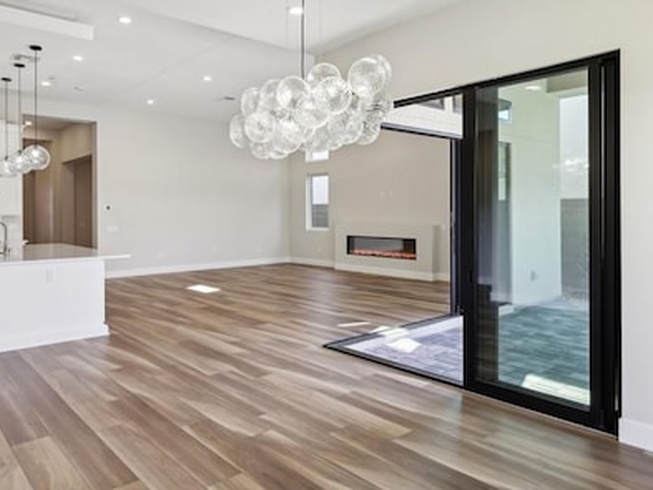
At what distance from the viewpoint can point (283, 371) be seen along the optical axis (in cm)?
430

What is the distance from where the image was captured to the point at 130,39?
19.1 feet

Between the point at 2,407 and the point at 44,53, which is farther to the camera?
the point at 44,53

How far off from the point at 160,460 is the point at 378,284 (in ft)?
21.6

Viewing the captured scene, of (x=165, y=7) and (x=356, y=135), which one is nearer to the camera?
(x=356, y=135)

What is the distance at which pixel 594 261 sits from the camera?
3.26 metres

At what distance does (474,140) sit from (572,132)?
0.70 m

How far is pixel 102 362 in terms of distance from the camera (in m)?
4.43

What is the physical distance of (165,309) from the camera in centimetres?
680

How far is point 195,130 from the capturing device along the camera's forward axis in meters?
11.0

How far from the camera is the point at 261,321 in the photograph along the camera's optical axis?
614cm

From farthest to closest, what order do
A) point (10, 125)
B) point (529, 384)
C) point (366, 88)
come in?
point (10, 125), point (529, 384), point (366, 88)

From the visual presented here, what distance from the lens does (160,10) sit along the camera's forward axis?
395 centimetres

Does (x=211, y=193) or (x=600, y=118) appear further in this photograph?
(x=211, y=193)

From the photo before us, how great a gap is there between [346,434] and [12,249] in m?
4.91

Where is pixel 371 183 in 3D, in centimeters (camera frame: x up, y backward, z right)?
(134, -1079, 94)

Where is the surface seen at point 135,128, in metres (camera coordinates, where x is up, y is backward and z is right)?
(2.43, -10.07, -3.99)

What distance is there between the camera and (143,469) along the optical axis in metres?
2.66

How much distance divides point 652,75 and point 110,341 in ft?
16.7

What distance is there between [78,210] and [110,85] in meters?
4.40

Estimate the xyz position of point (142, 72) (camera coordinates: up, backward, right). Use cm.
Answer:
(261, -725, -279)

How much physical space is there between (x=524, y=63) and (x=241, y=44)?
3.82 metres

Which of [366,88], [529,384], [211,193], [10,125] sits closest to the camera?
[366,88]
